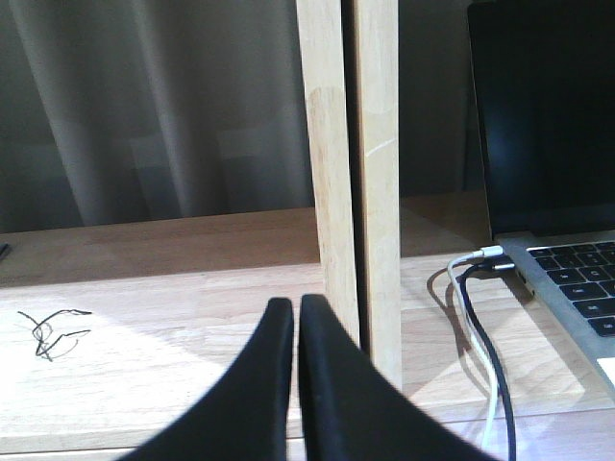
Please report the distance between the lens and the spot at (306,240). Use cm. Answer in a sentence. I'd estimate 49.3 centimetres.
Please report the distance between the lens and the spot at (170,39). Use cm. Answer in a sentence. I'd estimate 57.1 centimetres.
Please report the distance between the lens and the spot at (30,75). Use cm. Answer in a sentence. I'd estimate 59.0 centimetres.
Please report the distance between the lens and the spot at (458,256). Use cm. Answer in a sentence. I'd estimate 41.8 centimetres.
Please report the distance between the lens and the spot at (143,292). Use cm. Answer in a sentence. I'd estimate 43.5 centimetres.
